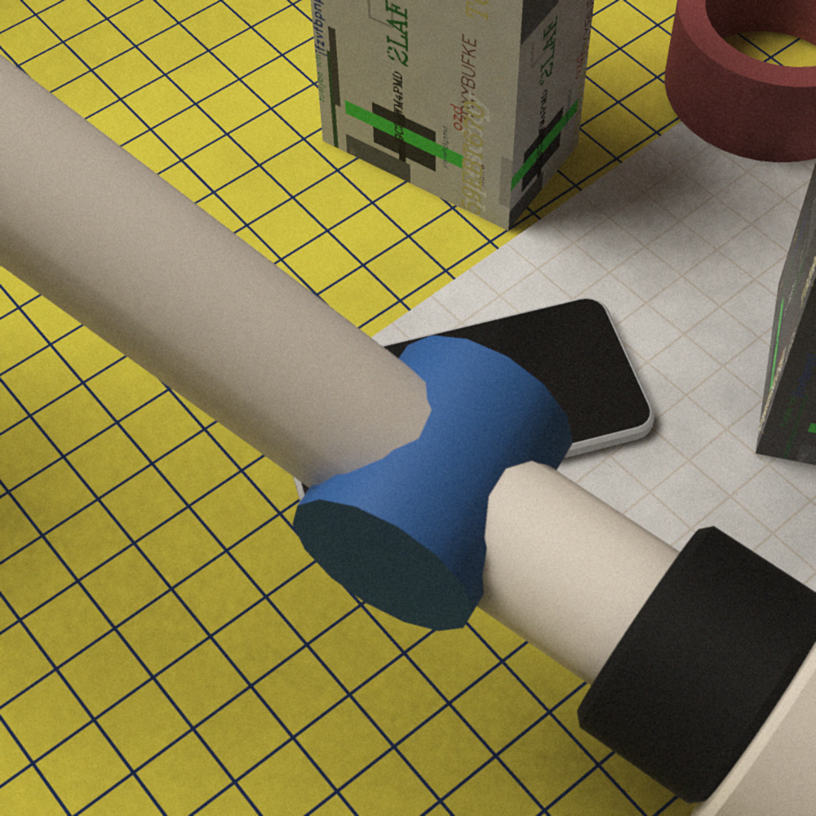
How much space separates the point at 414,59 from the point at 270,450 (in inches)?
10.67

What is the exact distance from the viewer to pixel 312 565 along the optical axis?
58.7 cm

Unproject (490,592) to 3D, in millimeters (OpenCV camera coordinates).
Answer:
(23, 51, 413)

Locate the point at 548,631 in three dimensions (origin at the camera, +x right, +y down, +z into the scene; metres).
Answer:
(0.038, 0.061, 0.409)

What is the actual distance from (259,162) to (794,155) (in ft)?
0.817

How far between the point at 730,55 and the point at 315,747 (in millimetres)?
355

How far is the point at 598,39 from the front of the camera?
2.457 ft

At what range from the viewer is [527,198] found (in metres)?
0.682

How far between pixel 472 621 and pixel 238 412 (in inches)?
7.84

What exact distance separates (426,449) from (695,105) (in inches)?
13.79

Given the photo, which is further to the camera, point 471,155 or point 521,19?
point 471,155

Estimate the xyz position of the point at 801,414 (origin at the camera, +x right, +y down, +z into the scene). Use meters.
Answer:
(0.152, 0.003, 0.580)

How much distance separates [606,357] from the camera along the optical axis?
62.8cm

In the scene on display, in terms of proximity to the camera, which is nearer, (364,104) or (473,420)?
(473,420)

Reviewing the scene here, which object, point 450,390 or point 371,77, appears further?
point 371,77

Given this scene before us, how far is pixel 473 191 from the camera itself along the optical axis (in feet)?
2.207

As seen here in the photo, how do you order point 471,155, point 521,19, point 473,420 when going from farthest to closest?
point 471,155, point 521,19, point 473,420

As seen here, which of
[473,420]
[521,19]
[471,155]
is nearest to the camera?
[473,420]

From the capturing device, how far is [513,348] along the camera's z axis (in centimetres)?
63.1

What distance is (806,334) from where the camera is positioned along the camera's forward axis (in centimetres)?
54.0

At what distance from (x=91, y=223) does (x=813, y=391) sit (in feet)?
0.986

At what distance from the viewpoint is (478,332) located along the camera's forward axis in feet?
2.087

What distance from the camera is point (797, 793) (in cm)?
36.8
